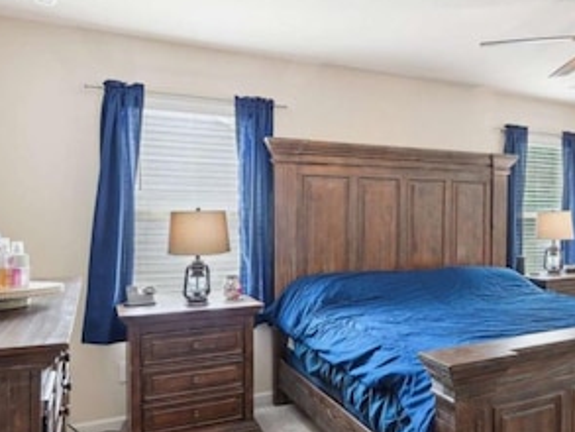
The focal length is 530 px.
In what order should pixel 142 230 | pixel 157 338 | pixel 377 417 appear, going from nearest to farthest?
pixel 377 417, pixel 157 338, pixel 142 230

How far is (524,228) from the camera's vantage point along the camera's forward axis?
196 inches

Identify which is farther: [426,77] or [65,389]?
[426,77]

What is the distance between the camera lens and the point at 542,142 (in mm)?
5052

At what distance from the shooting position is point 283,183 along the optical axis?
13.2 ft

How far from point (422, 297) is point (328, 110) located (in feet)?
5.43

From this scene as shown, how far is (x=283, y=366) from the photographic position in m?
3.94

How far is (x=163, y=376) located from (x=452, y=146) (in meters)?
2.97

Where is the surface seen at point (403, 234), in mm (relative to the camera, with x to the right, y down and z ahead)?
(958, 154, 4271)

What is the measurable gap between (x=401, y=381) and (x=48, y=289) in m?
1.35

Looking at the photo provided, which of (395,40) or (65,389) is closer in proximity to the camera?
(65,389)

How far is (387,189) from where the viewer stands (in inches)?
167

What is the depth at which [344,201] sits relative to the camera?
13.6 ft

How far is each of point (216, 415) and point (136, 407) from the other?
448 mm

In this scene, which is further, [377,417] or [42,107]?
[42,107]

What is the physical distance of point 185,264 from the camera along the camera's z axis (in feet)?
13.3

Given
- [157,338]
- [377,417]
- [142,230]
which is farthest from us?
[142,230]

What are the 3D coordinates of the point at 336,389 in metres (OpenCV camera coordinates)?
(0.28, 0.94, 2.91)

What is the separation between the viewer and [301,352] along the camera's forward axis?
3.49 m

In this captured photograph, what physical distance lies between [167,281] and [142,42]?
163cm

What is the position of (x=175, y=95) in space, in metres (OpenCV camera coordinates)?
(-0.71, -0.83, 3.97)

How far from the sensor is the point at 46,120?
3770mm

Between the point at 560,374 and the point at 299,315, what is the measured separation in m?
1.89
